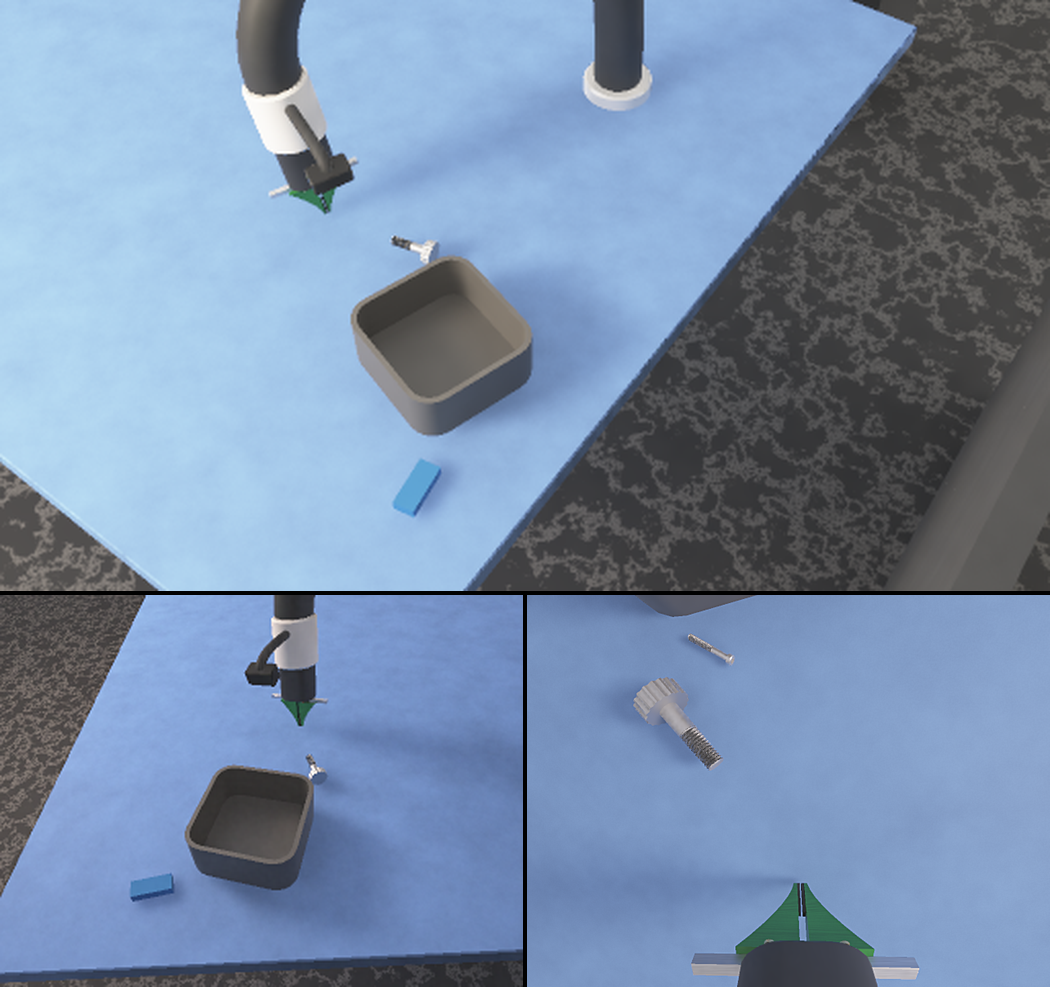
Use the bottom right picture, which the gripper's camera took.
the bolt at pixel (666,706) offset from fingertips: 3in left, 5in up and 1in forward
